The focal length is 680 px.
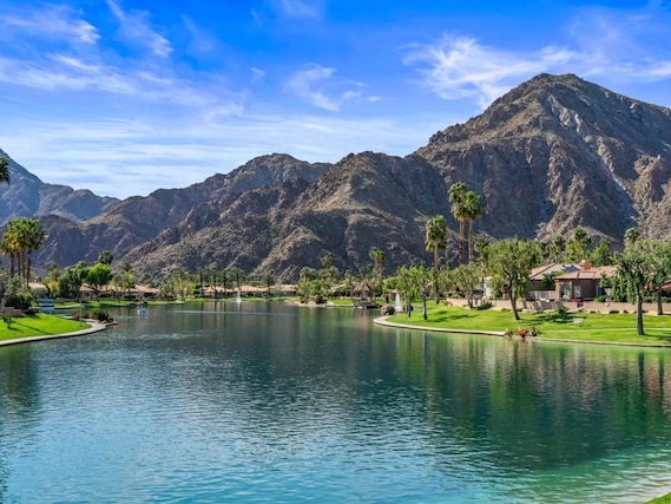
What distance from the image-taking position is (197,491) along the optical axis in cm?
2640

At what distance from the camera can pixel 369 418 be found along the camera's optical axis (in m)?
40.4

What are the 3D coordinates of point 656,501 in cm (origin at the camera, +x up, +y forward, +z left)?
(-841, 2325, -1083)

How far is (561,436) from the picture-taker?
35.5 m

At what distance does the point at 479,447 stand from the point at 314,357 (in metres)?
41.1

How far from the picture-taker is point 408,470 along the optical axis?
2940 cm

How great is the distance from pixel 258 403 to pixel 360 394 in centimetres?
761

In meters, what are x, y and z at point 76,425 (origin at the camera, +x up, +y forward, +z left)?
(-9.70, 37.90, 14.51)

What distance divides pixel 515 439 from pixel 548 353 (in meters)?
41.8

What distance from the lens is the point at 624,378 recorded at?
55.2 metres

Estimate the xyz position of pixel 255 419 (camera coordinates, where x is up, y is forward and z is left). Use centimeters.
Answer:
(-986, 4004, 472)

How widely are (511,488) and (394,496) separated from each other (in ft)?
15.5

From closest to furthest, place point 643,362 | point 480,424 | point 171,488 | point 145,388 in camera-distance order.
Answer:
point 171,488 → point 480,424 → point 145,388 → point 643,362

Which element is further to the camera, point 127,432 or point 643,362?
point 643,362

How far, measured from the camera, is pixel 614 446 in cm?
3338

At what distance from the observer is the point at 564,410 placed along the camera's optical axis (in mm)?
42294

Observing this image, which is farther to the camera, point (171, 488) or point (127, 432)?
point (127, 432)

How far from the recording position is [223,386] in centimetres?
5275

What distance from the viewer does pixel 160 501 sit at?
990 inches

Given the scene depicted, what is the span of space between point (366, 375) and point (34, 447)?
101 feet

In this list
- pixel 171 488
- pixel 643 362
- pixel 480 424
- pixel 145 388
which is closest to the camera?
pixel 171 488

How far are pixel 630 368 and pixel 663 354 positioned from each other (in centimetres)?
1371

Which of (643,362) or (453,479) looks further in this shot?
(643,362)
